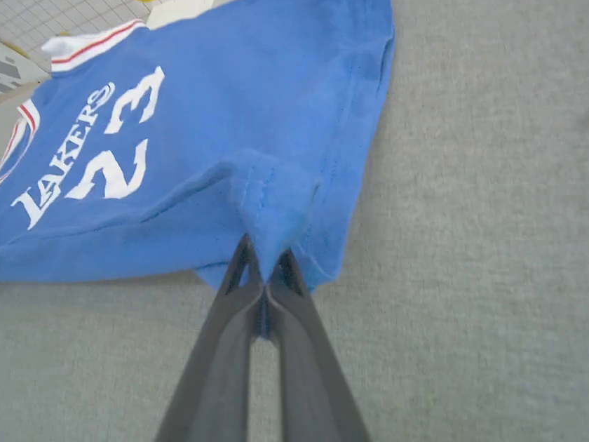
A straight line from the surface at column 66, row 212 to the surface at column 29, row 66 would be 1244 mm long.
A straight line from the surface at column 120, row 106 to the surface at column 90, row 128 would be 40 mm long.
A straight line from the surface at column 441, row 384 to the surface at column 185, row 71 would be 263 mm long.
The image puts the surface at column 120, row 106 at a depth of 301 mm.
